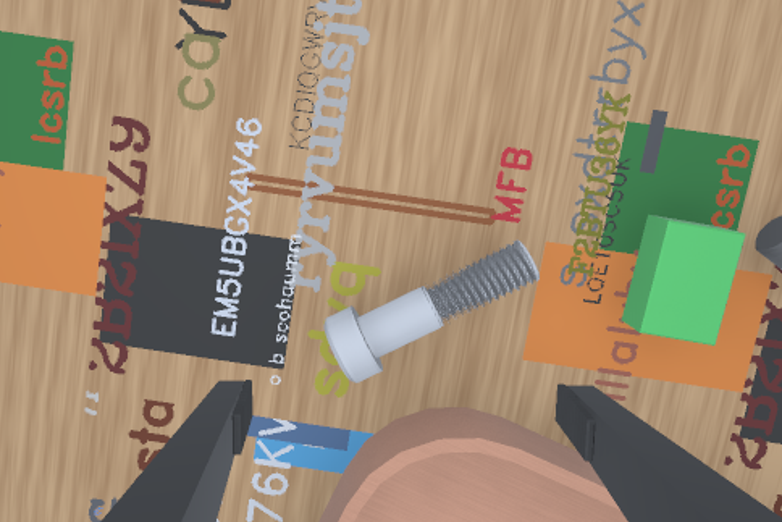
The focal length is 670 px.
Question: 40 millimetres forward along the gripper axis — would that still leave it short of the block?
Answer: yes

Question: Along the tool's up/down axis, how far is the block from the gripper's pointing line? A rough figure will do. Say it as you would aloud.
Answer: up by seventeen millimetres

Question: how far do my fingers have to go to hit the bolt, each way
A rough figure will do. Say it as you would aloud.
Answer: right by twelve millimetres, up by seven millimetres and forward by fifty-seven millimetres

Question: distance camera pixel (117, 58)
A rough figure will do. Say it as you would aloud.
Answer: two hundred thirty-four millimetres

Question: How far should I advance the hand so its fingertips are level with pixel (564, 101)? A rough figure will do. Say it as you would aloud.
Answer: seventy-eight millimetres

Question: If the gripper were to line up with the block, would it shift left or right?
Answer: right

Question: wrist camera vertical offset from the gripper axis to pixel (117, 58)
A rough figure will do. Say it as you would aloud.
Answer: up by ninety-one millimetres

